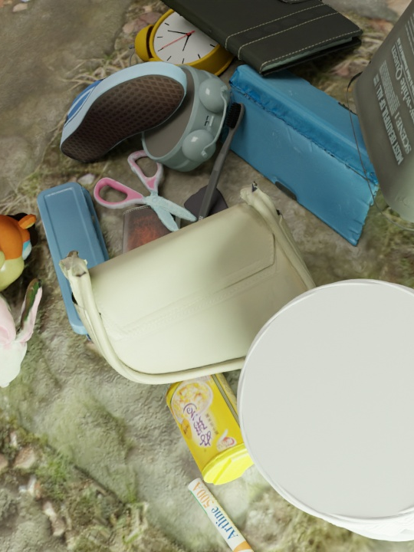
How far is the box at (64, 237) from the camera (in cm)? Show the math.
Opposite edges: (46, 189), (86, 335)
Real size ≈ 18.7 cm
Size in pixels = sqrt((86 - 46)^2 + (335 - 189)^2) = 151 px
Focal length ≈ 700 px
Distance from the camera = focal length * real size / size in pixels = 700 * 18.7 / 151 = 86.7 cm
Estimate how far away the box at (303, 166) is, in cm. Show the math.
Opposite edges: (229, 82), (374, 195)
Real size ≈ 20.9 cm
Size in pixels = sqrt((374 - 229)^2 + (195 - 82)^2) = 184 px
Distance from the camera = focal length * real size / size in pixels = 700 * 20.9 / 184 = 79.5 cm
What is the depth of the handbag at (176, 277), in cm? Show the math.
Opposite edges: (88, 336), (302, 258)
Real size ≈ 22.5 cm
Size in pixels = sqrt((302 - 88)^2 + (336 - 258)^2) = 228 px
Distance from the camera = focal length * real size / size in pixels = 700 * 22.5 / 228 = 69.1 cm
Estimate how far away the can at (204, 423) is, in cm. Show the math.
Opposite edges: (187, 380), (236, 479)
Real size ≈ 11.2 cm
Size in pixels = sqrt((236 - 187)^2 + (479 - 380)^2) = 110 px
Distance from the camera = focal length * real size / size in pixels = 700 * 11.2 / 110 = 71.3 cm
